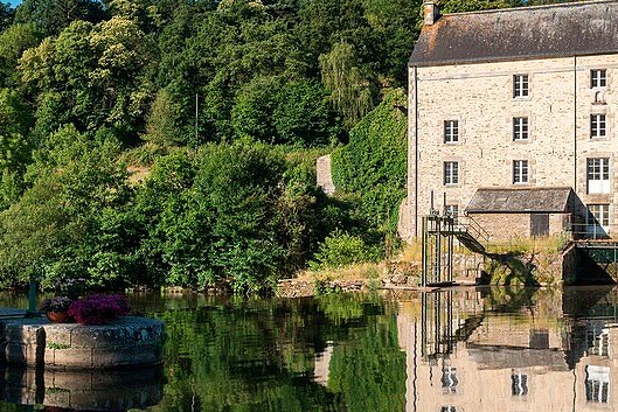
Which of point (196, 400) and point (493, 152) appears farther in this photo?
point (493, 152)

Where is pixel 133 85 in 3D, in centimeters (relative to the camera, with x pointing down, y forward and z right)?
(-839, 6352, -1224)

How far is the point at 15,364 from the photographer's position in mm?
17693

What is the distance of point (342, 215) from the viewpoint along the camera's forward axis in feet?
135

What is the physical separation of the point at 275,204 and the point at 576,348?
19561 mm

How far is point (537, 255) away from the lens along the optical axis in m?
35.8

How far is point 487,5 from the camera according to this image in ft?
206

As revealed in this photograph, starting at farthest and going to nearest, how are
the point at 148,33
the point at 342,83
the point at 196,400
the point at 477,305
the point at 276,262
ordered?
the point at 148,33 > the point at 342,83 > the point at 276,262 > the point at 477,305 > the point at 196,400

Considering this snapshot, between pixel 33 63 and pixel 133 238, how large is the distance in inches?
1224

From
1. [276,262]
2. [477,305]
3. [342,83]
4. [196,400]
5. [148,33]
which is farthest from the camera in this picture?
[148,33]

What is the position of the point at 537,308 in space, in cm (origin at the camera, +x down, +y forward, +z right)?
(314, 2863, 694)

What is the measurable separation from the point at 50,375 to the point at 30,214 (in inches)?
738

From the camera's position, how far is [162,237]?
1457 inches

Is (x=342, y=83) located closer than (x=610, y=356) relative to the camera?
No

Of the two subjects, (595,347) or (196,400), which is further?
(595,347)

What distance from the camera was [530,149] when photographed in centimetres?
4078

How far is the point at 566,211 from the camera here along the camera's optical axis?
38306mm

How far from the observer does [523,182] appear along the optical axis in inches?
1613

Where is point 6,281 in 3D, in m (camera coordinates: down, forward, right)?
(2.95, 34.93, -11.74)

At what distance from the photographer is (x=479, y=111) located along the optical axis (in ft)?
136

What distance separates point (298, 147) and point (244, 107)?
434 cm

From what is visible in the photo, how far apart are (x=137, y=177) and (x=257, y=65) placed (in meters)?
10.6

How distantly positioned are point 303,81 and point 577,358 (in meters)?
36.2
